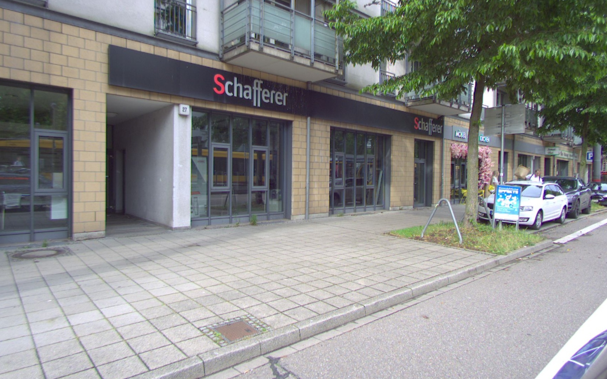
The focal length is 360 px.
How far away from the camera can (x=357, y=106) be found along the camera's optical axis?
41.7 feet

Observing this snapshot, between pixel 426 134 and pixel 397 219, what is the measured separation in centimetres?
588

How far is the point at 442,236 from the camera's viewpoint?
28.5 feet

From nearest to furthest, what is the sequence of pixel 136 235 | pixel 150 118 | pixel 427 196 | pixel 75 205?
pixel 75 205 < pixel 136 235 < pixel 150 118 < pixel 427 196

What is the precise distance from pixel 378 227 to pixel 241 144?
11.7 meters

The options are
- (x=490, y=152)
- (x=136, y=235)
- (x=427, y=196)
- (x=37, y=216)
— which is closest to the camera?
(x=136, y=235)

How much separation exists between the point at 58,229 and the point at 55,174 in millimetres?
1709

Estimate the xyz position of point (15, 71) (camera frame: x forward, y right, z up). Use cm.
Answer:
(638, -527, 209)

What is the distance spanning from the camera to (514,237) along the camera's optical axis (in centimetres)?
876

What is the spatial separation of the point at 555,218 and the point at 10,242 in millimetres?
15328

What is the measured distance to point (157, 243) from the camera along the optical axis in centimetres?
713

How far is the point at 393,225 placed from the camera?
1050cm

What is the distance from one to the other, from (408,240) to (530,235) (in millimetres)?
3330

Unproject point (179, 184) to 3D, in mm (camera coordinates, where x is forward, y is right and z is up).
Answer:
(8718, -3032, 122)

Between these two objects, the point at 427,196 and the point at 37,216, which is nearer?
the point at 37,216

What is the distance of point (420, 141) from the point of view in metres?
16.8

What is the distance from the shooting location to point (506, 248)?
24.7ft

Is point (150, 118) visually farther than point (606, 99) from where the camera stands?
No

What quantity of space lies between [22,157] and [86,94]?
1.67 m

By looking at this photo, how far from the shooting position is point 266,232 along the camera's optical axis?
869 cm

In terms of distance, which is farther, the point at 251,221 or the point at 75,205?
the point at 251,221

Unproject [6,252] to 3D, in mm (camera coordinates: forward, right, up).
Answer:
(5975, -5040, -1029)

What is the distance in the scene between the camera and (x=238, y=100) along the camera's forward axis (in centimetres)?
946
